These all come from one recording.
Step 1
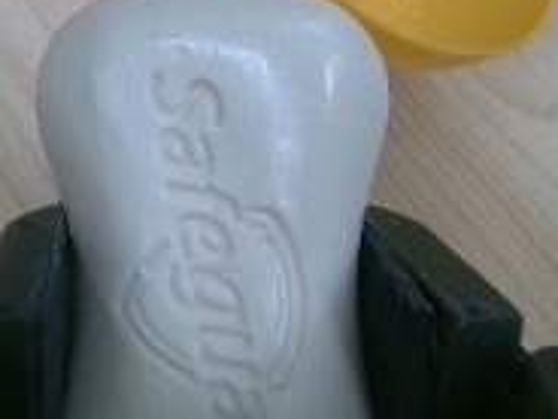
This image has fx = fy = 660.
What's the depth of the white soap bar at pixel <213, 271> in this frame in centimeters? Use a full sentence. The estimated depth of the white soap bar at pixel <213, 271> from the camera is 8.4 cm.
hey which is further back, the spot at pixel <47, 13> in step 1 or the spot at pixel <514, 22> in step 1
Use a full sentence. Between the spot at pixel <47, 13> in step 1 and the spot at pixel <514, 22> in step 1, the greater distance from the camera belongs to the spot at pixel <47, 13> in step 1.
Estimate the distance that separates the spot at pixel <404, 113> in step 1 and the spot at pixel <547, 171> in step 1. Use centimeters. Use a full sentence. In the real scene, the spot at pixel <404, 113> in step 1 and the spot at pixel <547, 171> in step 1 are separated by 4.4 cm, point to point.
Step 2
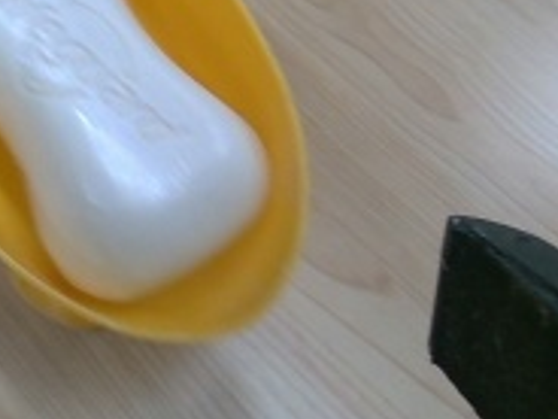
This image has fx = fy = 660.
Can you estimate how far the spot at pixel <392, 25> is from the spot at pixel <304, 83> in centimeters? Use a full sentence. Going straight from the spot at pixel <304, 83> to the spot at pixel <392, 25> covers 3.9 cm.
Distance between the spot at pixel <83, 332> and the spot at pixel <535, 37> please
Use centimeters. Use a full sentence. The Euclidean distance from the spot at pixel <83, 332> to the spot at pixel <535, 37> measures 17.5 cm.
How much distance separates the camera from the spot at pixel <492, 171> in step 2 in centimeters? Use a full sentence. Relative to the camera, the spot at pixel <492, 171> in step 2 sits at a depth of 21.3 cm.
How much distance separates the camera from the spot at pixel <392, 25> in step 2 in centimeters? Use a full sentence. The picture puts the spot at pixel <392, 25> in step 2 at a depth of 22.5 cm.
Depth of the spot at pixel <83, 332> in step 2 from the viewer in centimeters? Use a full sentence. Measured from the camera, the spot at pixel <83, 332> in step 2 is 16.3 cm away.
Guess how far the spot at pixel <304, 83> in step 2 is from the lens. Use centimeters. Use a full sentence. The estimated depth of the spot at pixel <304, 83> in step 2 from the camera is 20.9 cm.
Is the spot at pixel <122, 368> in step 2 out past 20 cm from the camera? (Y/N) N
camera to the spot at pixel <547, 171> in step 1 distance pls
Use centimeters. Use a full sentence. The camera sees the spot at pixel <547, 171> in step 1 at a depth of 20.3 cm.
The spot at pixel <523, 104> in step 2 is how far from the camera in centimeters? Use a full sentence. The estimated depth of the spot at pixel <523, 104> in step 2 from the camera is 22.6 cm.
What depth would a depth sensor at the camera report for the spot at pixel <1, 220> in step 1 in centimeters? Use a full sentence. The distance from the camera to the spot at pixel <1, 220> in step 1 is 15.5 cm.
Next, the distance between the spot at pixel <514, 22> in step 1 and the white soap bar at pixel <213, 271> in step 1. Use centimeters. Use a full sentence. Measured in 3D, the distance from the spot at pixel <514, 22> in step 1 to the white soap bar at pixel <213, 271> in step 1 is 9.6 cm.
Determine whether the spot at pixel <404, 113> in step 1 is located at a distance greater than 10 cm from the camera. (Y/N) Y
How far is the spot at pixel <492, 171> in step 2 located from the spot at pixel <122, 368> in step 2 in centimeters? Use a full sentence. The distance from the spot at pixel <492, 171> in step 2 to the spot at pixel <122, 368> in step 2 is 12.5 cm.
